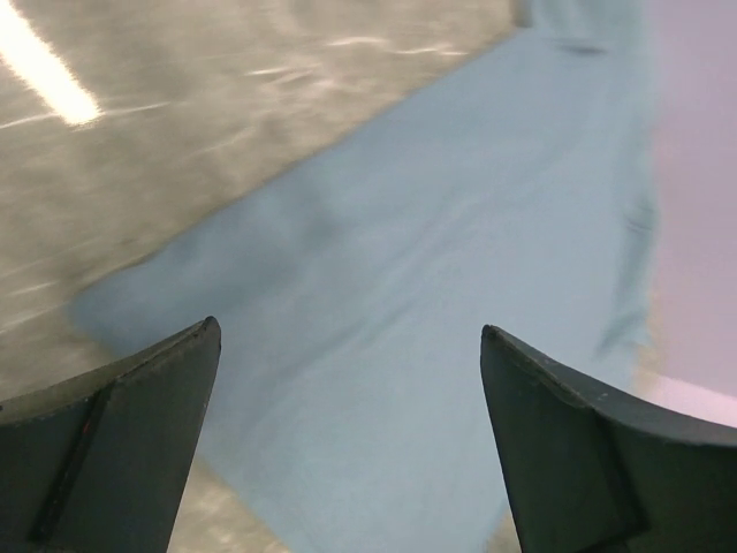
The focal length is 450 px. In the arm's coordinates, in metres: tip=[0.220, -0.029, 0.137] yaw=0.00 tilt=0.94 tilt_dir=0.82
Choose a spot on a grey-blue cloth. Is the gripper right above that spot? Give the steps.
Grey-blue cloth: pixel (492, 201)
Going straight down, the gripper lands at: (195, 267)
Error right in the image ≈ 0.264 m
Error up in the image ≈ 0.023 m
Image right, in the arm's axes = (cos(yaw), sin(yaw)) = (cos(0.00), sin(0.00)) = (1.000, 0.000)
Image up, in the arm's axes = (-sin(yaw), cos(yaw)) = (0.000, 1.000)
Move = error right * image right + error up * image up = 0.264 * (1.000, 0.000) + 0.023 * (0.000, 1.000) = (0.264, 0.023) m
Target = tip + move = (0.220, -0.029) + (0.264, 0.023) = (0.484, -0.006) m
Distance to move = sqrt(0.264^2 + 0.023^2) = 0.265 m
Lined up (within 0.02 m)? 0.265 >= 0.02, so no
